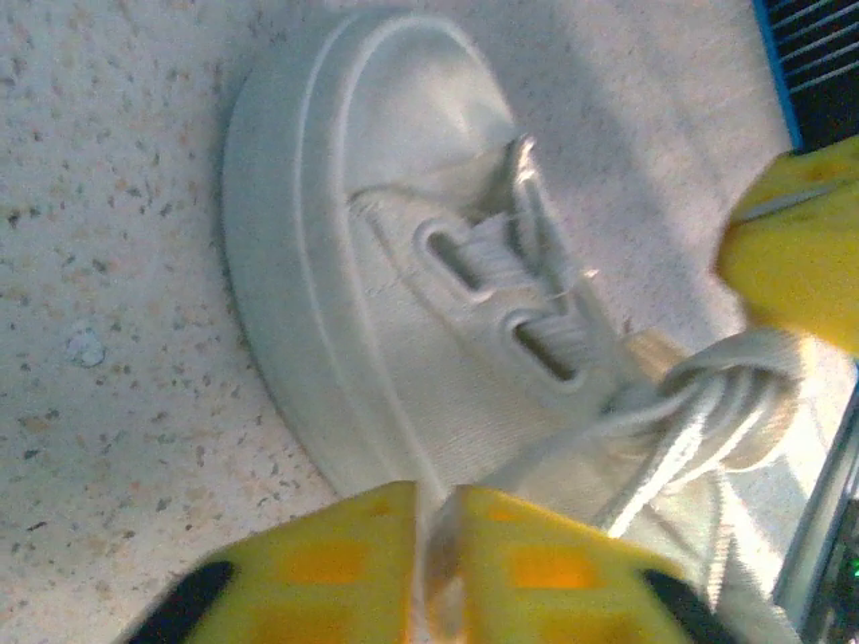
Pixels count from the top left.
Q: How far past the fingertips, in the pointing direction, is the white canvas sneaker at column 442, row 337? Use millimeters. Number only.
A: 43
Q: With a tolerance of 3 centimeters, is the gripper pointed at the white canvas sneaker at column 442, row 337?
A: Yes
